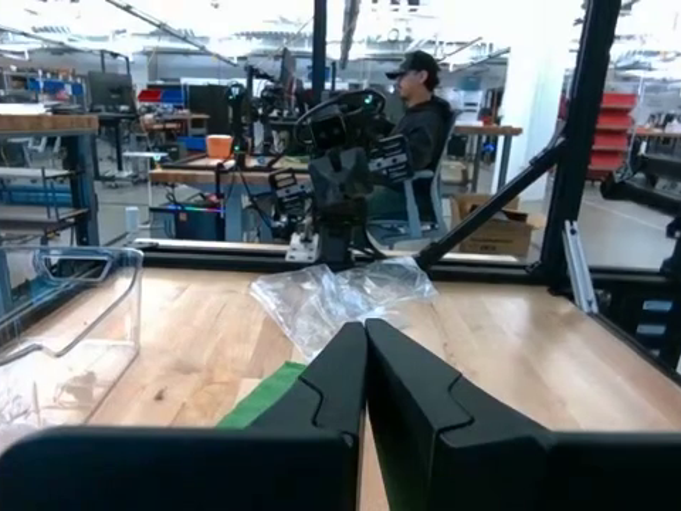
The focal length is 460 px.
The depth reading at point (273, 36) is 4.85 m.
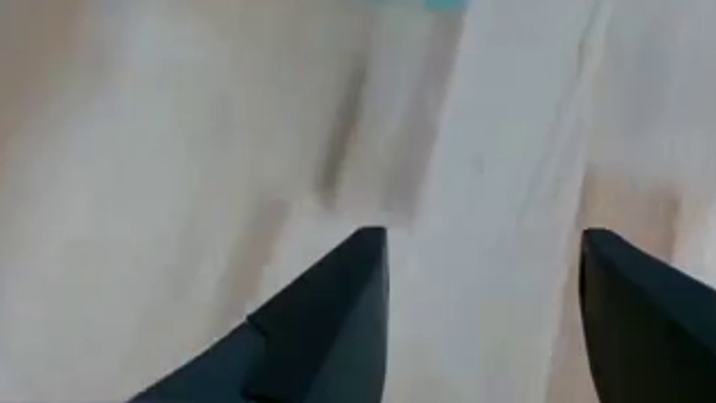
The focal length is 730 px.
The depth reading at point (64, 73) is 0.20 m.
